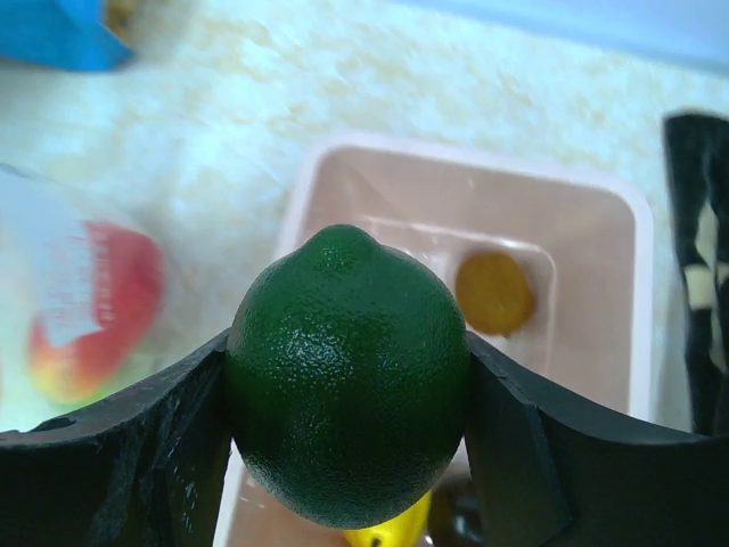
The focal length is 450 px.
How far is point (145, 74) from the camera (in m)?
0.457
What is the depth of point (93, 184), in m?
0.428
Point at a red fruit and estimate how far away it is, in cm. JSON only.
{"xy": [70, 373], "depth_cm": 27.6}
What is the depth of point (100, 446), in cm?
6.3
